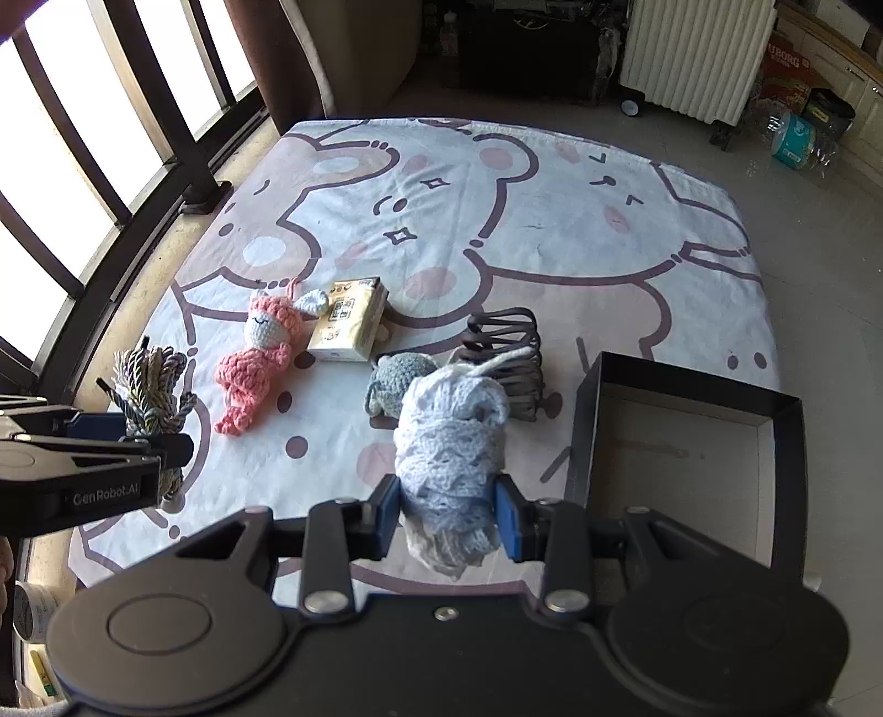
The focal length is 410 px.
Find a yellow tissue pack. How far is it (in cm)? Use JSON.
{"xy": [348, 320], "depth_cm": 34.0}
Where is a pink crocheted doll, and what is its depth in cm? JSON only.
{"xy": [259, 359], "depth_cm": 32.9}
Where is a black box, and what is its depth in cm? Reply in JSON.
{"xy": [591, 418], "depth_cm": 26.9}
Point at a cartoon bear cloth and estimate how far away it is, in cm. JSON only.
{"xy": [496, 220], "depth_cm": 43.1}
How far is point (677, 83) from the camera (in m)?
0.718
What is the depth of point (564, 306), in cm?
37.7
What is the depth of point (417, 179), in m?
0.470
